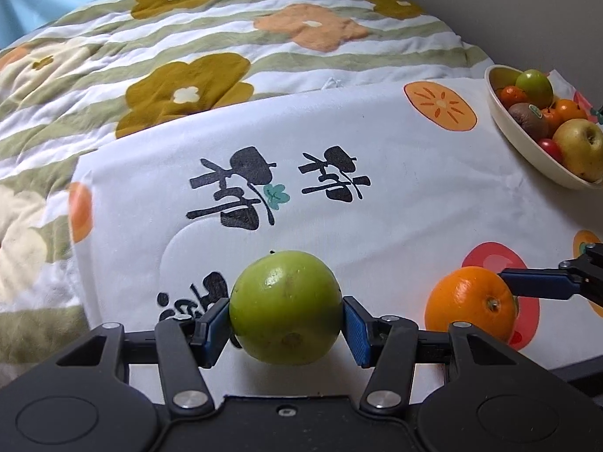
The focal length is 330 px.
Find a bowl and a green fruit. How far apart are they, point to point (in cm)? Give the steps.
Bowl: at (499, 75), depth ≈ 30.6 cm
Green fruit: at (287, 299), depth ≈ 11.9 cm
Offset in the image plane ≈ 33.7 cm
Depth offset = 30.6 - 11.9 = 18.7 cm
Distance = sqrt(offset in the image plane^2 + depth offset^2) = sqrt(33.7^2 + 18.7^2) = 38.5 cm
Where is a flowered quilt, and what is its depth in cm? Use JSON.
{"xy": [133, 62], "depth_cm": 59.6}
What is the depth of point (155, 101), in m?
0.530
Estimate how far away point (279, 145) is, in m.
0.241
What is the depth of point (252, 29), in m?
0.660
